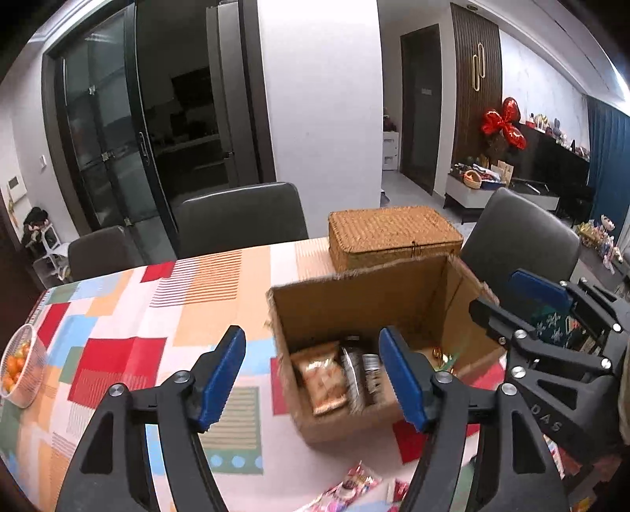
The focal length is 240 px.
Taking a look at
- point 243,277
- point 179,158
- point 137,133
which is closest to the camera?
point 243,277

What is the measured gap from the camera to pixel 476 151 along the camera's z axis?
1882mm

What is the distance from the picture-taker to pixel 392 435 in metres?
0.242

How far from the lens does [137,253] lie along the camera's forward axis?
1491 mm

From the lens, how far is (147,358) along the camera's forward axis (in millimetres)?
344

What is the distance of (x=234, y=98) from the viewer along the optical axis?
1.048 metres

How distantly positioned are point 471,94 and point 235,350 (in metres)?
2.690

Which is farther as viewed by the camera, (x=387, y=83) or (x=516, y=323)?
(x=387, y=83)

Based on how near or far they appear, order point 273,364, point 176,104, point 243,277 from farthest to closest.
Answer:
point 176,104
point 243,277
point 273,364

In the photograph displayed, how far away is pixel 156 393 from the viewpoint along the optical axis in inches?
2.64

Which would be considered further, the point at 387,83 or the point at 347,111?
the point at 387,83

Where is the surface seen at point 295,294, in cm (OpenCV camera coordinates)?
(-1.8, 2.8, 26.0)

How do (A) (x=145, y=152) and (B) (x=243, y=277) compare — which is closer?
(B) (x=243, y=277)

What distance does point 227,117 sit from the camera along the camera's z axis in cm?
117.4

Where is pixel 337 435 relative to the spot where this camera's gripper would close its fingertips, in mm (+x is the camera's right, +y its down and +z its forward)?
(27, 143, 81)

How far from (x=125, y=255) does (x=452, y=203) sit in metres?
2.712

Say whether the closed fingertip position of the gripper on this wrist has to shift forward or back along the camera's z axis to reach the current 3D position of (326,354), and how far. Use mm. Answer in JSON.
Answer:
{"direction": "forward", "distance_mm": 165}

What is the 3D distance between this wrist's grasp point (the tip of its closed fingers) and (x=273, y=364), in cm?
24.7

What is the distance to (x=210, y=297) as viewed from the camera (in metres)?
0.459

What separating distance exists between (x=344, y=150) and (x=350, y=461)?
4.242ft

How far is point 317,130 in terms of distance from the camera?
1091 mm

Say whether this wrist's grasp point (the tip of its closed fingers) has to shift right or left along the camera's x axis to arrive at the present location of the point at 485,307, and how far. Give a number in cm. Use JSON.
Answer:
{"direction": "right", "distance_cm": 11.2}

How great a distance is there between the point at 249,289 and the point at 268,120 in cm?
95.1

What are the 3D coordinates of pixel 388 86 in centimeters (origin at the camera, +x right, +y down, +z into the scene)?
(114.8, -272.4, 273.5)

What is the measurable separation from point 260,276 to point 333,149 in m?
0.952

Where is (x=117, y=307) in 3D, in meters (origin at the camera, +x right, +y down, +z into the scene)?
(-0.474, 0.097, 0.444)

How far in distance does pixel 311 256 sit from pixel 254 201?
249 mm
